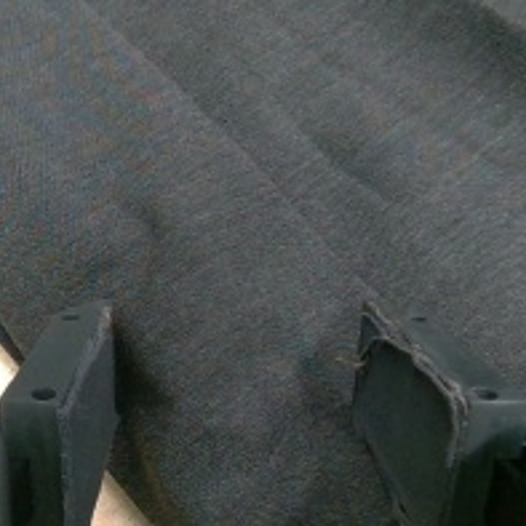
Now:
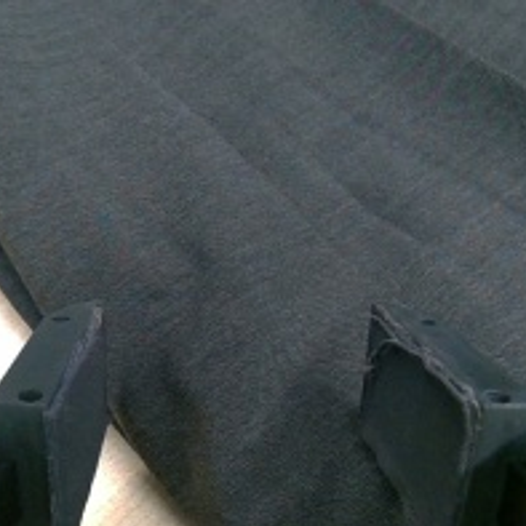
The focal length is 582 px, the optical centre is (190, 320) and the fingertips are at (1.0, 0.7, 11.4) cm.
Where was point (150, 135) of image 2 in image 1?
[98, 83]
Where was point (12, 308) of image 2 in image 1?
out of view
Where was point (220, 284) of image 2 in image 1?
[175, 255]
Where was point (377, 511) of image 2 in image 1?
[365, 503]
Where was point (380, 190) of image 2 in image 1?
[348, 142]
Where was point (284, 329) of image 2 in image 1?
[245, 305]
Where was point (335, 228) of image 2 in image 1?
[299, 188]
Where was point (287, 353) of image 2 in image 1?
[247, 330]
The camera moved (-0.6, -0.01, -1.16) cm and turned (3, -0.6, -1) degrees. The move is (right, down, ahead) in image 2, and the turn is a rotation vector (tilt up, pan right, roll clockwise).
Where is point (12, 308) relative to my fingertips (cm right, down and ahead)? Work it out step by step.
Same point in image 1: out of view, so can't triangulate
Depth by eye: about 13.3 cm
Right of the camera = (x - centre x) * depth / focal length = (12 - 190) * 13.3 / 582 = -4.1 cm
Down from the camera = (y - centre y) * depth / focal length = (308 - 320) * 13.3 / 582 = -0.3 cm
Offset = (right, down, depth) - fingertips = (-4.1, -0.3, 13.3) - (1.0, 0.7, 11.4) = (-5.1, -1.0, 1.9) cm
Between the fingers? no
